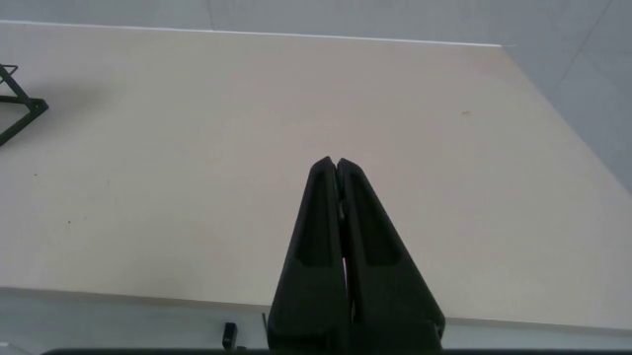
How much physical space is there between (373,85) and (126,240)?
0.417m

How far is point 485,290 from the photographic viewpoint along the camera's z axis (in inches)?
11.85

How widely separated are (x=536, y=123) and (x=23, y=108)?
0.750m

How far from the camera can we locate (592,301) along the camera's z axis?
29.7 cm

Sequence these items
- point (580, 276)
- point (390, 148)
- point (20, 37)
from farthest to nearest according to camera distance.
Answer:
point (20, 37)
point (390, 148)
point (580, 276)

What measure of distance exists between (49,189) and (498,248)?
0.494 metres

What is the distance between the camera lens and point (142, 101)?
479mm

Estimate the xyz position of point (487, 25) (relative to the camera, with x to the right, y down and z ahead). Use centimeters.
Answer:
(35.7, -31.3, 65.1)

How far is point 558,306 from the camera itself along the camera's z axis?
293mm

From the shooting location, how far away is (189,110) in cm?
46.7

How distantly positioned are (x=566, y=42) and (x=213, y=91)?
723 mm

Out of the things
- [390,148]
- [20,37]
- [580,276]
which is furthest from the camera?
[20,37]

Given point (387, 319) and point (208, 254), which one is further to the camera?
point (208, 254)

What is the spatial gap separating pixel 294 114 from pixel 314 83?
91mm

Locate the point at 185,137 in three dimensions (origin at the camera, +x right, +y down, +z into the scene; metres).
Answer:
(-0.168, -0.054, 0.428)

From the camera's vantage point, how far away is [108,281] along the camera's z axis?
29.8 centimetres

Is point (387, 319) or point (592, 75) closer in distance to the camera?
point (387, 319)

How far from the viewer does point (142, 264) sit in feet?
1.016

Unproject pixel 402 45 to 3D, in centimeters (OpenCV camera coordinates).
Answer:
(17.8, -26.2, 63.4)

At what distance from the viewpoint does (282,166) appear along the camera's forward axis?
1.319 ft

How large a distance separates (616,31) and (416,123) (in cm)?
54.3

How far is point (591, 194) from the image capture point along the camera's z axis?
15.28 inches

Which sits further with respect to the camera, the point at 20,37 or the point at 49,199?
the point at 20,37
